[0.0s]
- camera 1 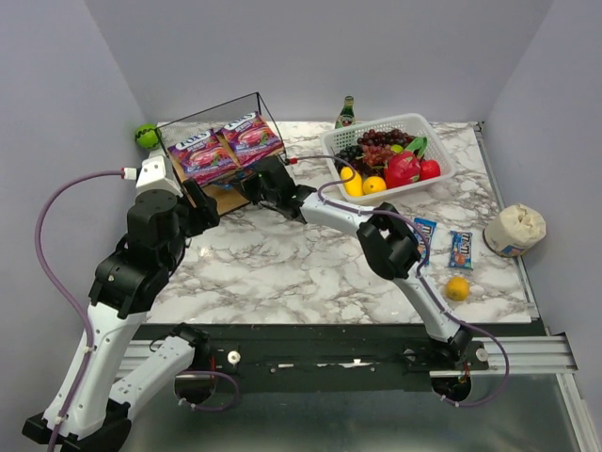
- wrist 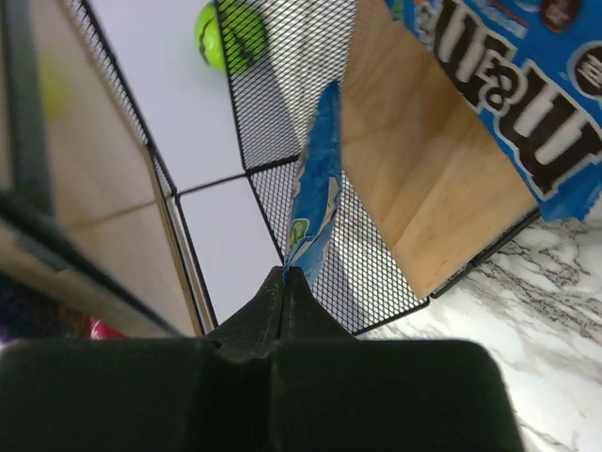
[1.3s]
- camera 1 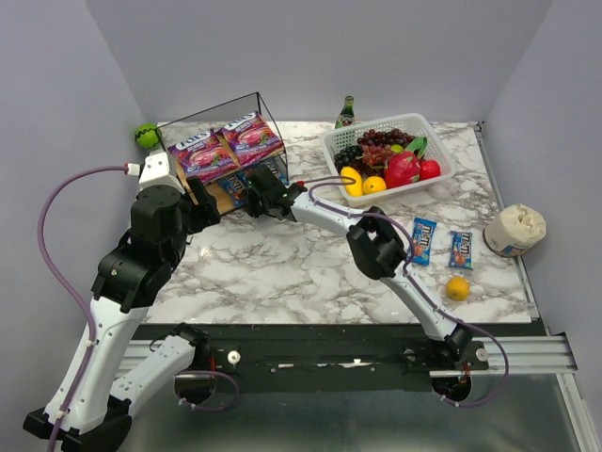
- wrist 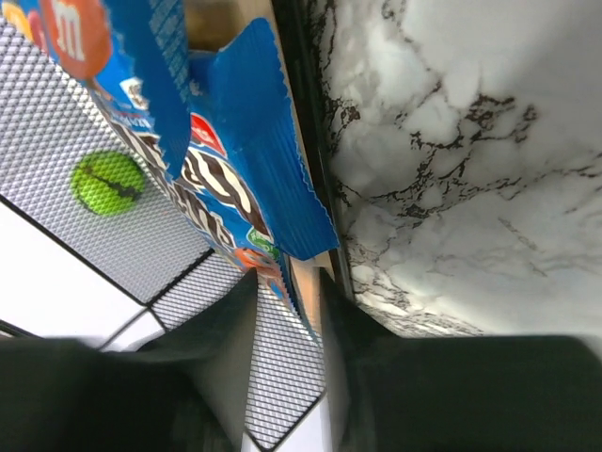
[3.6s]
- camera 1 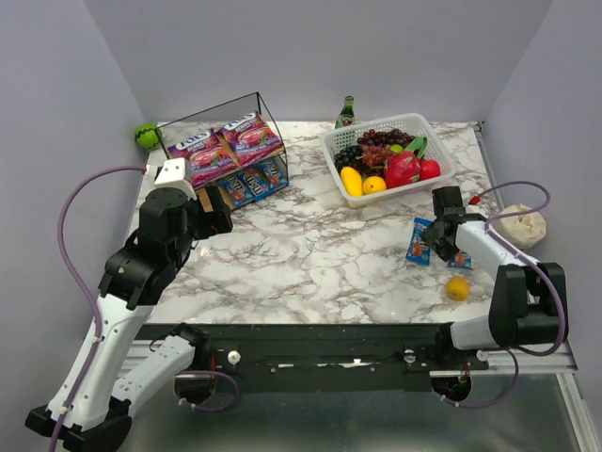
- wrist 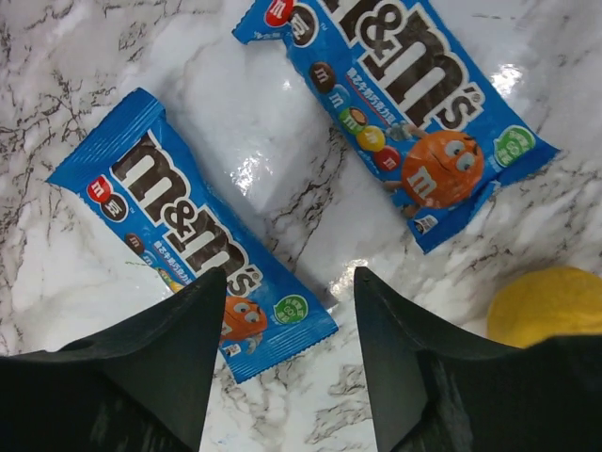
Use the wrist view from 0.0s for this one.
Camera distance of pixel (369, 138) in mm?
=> About 256 millimeters
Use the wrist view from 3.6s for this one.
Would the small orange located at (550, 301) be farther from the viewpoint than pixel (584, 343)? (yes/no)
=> Yes
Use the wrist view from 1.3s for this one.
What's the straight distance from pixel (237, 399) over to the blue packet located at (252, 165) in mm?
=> About 58 millimeters
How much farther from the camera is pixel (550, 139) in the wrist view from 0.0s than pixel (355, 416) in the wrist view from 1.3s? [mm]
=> 55 millimeters
